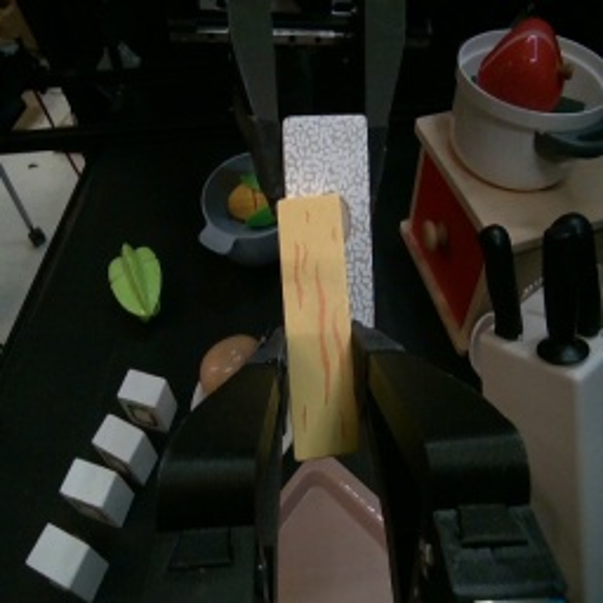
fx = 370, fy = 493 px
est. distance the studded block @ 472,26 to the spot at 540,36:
Can't see any studded block.
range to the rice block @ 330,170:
13.9 cm.
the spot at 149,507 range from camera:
31.7 cm.
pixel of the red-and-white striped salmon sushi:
Red-and-white striped salmon sushi not visible.
